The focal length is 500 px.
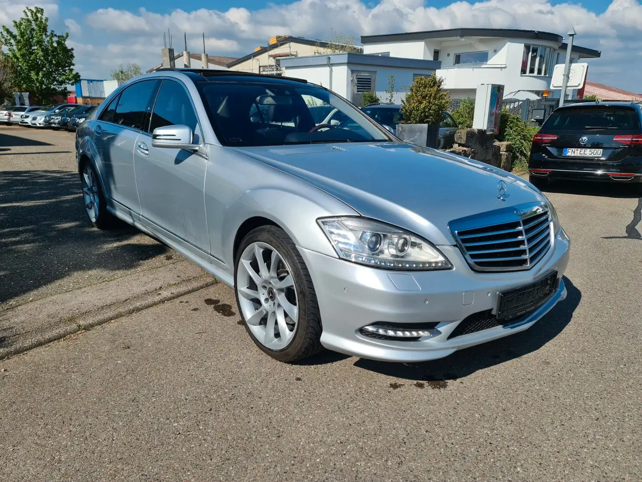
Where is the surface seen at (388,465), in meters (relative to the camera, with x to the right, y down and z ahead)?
(0.30, 0.99, 2.20)

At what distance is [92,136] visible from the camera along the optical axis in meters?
5.25

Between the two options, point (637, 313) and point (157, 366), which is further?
point (637, 313)

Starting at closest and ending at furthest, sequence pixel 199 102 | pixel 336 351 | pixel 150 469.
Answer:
pixel 150 469 → pixel 336 351 → pixel 199 102

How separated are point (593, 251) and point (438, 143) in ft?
13.4

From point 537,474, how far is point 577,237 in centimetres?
449

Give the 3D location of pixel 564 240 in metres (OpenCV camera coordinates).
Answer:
(1.62, 0.00, 3.33)

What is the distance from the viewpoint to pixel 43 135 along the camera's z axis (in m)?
22.1

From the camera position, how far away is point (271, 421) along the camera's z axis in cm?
248

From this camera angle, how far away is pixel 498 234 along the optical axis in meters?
2.69

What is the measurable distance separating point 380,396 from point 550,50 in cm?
4348

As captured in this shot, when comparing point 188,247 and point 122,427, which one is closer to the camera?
point 122,427

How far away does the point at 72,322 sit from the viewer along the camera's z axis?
11.2 feet

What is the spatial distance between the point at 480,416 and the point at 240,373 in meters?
1.32

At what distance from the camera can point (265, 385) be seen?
2.77 m

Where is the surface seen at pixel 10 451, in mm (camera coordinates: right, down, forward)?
(-1400, 949, 2248)

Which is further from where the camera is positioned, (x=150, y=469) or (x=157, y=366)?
(x=157, y=366)

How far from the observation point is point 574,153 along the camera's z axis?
8.18 meters

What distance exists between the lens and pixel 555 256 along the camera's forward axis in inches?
121

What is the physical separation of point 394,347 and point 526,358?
1.11 meters

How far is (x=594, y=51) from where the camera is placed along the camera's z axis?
45.1 meters

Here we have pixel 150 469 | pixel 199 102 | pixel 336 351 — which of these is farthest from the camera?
pixel 199 102

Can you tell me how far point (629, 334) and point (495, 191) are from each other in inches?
59.5
